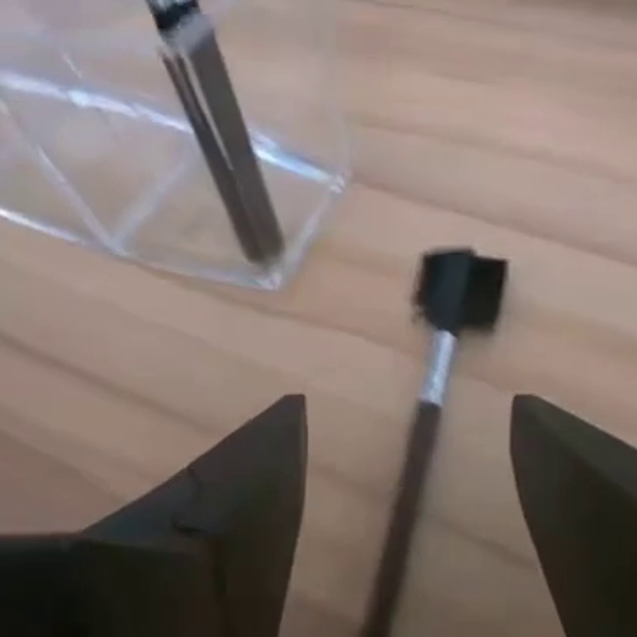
Does hugging the left side of the frame give more or less clearance from the silver ferrule at (432, 391) than hugging the right side?
Answer: More
When handing tools across in bottom-to-top image order, which of the silver ferrule at (432, 391) or the makeup brush at (460, 285) passes over first?
Answer: The silver ferrule
If the frame stays fixed, which way must the picture move to put the silver ferrule at (432, 391) in the centre, left or right?
Answer: Left
